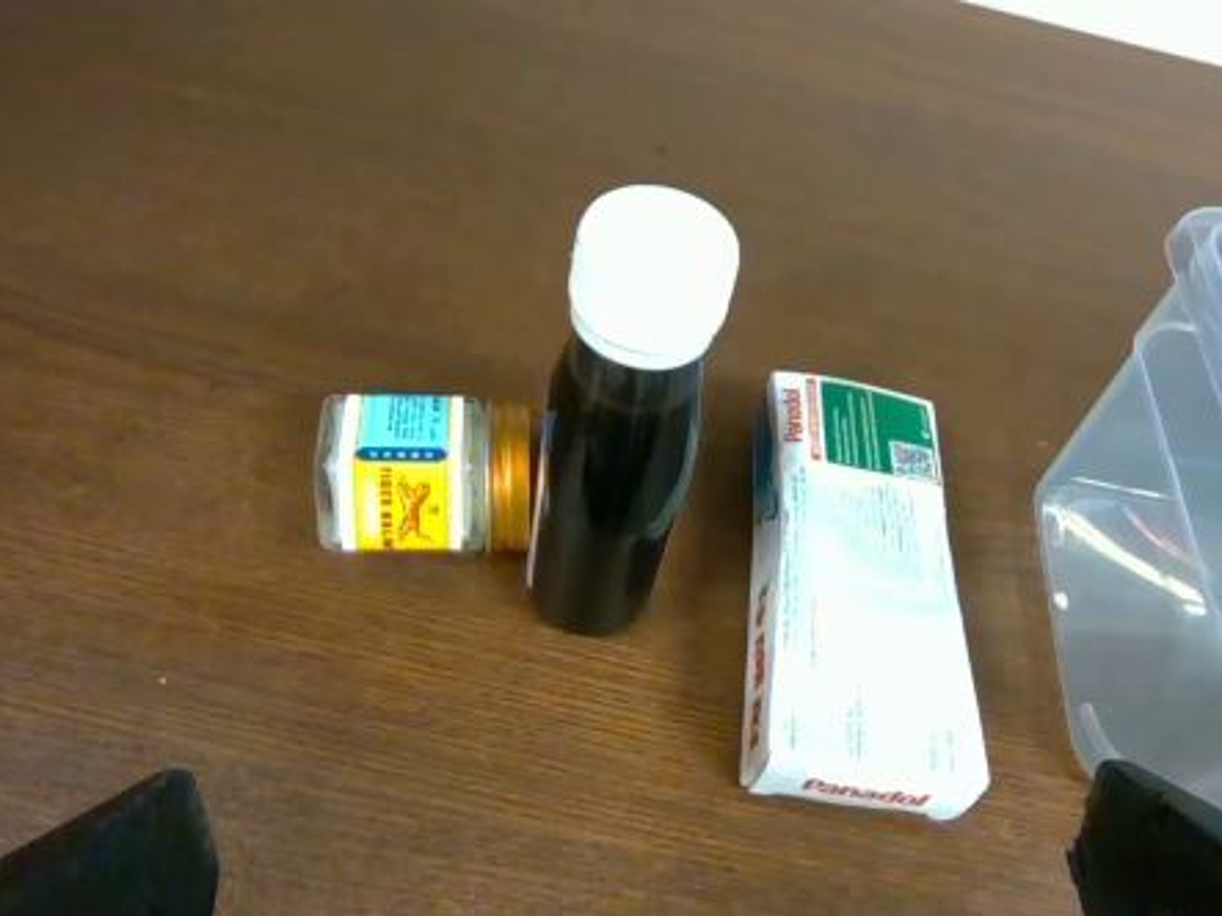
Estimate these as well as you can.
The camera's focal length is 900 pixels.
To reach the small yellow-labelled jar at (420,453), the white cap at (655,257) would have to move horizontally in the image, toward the left.
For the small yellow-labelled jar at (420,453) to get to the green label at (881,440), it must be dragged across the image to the right.
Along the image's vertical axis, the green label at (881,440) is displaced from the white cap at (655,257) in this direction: down.
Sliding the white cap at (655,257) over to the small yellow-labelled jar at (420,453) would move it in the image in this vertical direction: down.
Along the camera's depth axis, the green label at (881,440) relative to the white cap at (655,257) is farther.
